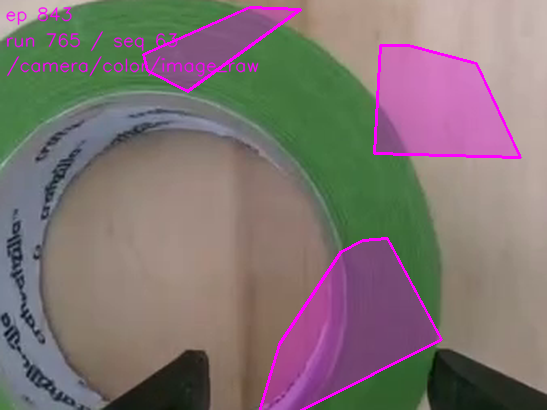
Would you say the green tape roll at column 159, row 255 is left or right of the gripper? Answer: left
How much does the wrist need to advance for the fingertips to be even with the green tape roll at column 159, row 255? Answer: approximately 27 millimeters
